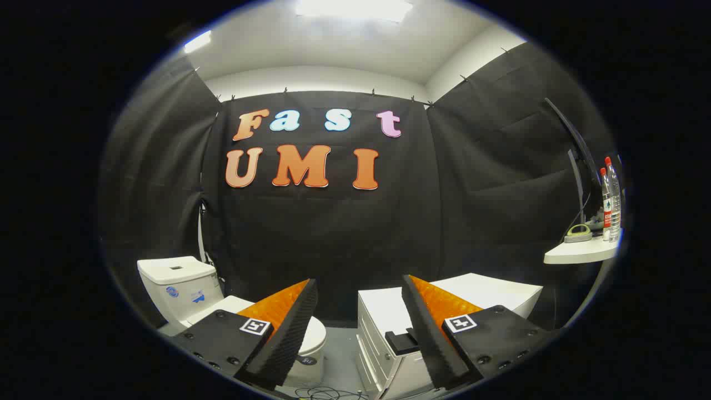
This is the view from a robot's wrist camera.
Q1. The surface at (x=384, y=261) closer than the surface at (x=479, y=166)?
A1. No.

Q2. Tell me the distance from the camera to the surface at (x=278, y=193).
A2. I'd say 1155 millimeters.

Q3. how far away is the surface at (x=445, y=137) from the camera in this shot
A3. I'd say 1211 millimeters.

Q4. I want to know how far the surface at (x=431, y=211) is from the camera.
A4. It's roughly 1231 millimeters from the lens.

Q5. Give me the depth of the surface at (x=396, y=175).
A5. Estimated at 1240 millimeters.

